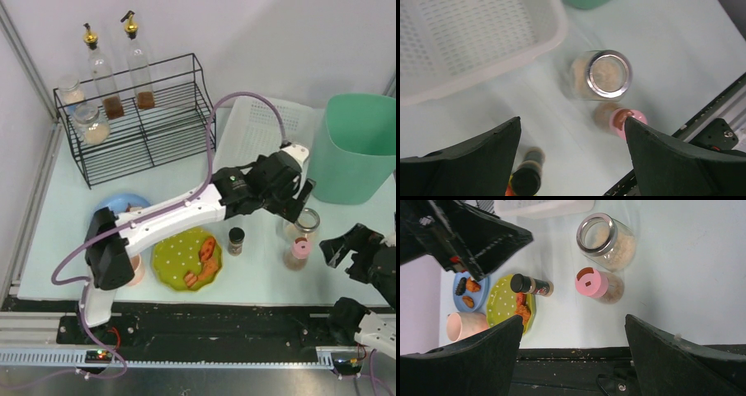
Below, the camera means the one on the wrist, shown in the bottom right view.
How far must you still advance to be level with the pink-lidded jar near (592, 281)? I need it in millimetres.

115 millimetres

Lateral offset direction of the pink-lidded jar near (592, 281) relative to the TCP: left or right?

right

